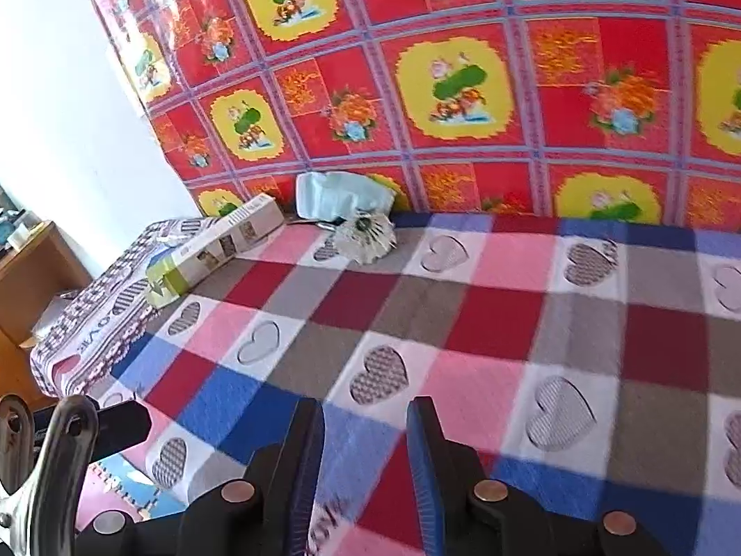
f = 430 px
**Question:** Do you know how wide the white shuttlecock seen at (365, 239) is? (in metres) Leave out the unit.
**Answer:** 0.066

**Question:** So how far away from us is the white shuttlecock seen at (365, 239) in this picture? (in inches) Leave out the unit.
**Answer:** 18.3

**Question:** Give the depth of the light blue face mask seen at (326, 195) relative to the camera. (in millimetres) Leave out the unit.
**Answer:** 505

